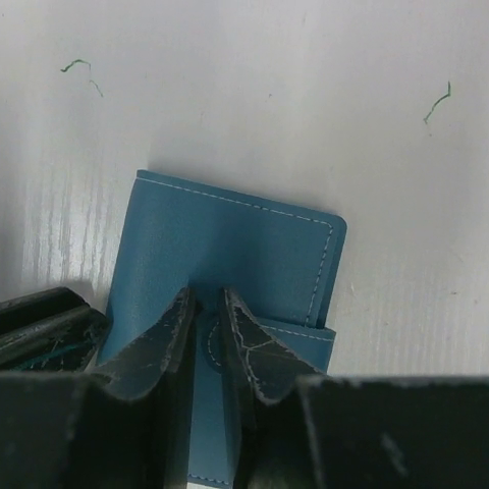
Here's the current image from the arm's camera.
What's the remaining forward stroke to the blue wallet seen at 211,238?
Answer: 0.8 in
